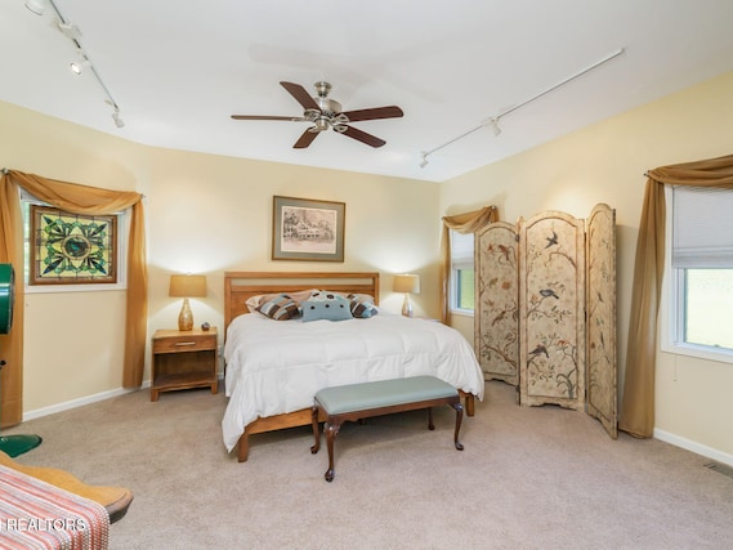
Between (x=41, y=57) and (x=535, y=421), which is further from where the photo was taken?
(x=535, y=421)

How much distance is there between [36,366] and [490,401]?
4.36 m

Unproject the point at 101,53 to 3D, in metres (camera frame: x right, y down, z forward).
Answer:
(-1.78, -1.50, 2.54)

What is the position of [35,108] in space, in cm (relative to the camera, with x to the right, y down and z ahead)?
(-294, -148, 338)

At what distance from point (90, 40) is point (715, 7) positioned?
3709 mm

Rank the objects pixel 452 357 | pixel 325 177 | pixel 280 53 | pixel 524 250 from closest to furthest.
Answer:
pixel 280 53
pixel 452 357
pixel 524 250
pixel 325 177

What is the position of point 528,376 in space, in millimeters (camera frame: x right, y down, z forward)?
(1673, 1045, 3682)

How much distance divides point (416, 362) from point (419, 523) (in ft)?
4.22

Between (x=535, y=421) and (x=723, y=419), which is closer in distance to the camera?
(x=723, y=419)

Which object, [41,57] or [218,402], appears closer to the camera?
[41,57]

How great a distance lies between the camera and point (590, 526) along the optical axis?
1.92m

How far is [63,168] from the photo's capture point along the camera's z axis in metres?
3.62

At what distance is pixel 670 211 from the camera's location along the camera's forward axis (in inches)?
112

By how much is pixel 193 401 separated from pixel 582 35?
451 centimetres

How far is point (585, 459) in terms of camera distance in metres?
2.60

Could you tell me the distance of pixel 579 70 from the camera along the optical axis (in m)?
2.57

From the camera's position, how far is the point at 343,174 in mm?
5292

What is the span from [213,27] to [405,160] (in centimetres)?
292

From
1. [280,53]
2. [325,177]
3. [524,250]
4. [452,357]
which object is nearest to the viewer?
[280,53]

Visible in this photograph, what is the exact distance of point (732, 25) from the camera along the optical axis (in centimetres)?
207

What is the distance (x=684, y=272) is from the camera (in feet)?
9.32

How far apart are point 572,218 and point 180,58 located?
356 centimetres

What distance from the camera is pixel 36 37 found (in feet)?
7.87
